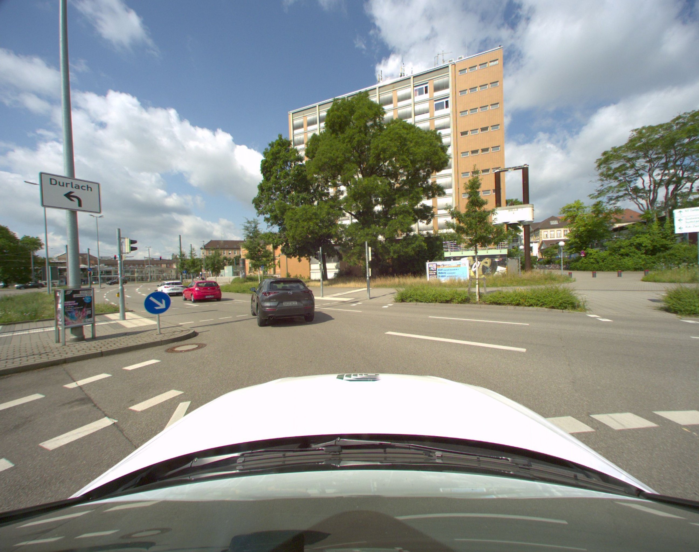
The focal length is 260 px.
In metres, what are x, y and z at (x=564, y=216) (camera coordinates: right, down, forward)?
(32.93, -8.91, 40.96)

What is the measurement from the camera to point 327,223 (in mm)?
24335

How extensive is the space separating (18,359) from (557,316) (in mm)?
13694

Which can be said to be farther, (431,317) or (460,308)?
(460,308)

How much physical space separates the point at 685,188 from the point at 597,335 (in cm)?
4113

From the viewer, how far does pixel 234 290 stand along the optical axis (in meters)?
26.1

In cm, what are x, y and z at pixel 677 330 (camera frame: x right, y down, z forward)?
(775, 133, 629)

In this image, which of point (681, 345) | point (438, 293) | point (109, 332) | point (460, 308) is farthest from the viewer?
point (438, 293)

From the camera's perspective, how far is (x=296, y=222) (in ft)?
79.1

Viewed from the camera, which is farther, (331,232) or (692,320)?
(331,232)

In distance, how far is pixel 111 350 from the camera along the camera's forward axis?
18.1 ft

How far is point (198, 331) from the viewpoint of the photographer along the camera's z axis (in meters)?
7.57

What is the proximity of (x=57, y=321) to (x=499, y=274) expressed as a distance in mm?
24661

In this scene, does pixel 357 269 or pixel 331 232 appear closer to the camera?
pixel 331 232

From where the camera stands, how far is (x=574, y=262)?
4118 cm

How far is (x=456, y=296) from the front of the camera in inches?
475

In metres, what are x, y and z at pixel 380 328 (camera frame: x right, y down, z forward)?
(0.76, 1.51, 7.45)

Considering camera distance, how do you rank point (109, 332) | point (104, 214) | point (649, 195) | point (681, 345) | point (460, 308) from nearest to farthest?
point (681, 345)
point (104, 214)
point (109, 332)
point (460, 308)
point (649, 195)

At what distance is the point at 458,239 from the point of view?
1230cm

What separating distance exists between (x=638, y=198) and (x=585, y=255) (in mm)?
9184

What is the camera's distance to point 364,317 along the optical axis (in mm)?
9590

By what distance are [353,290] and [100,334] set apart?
16.3 m

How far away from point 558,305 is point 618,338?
459cm
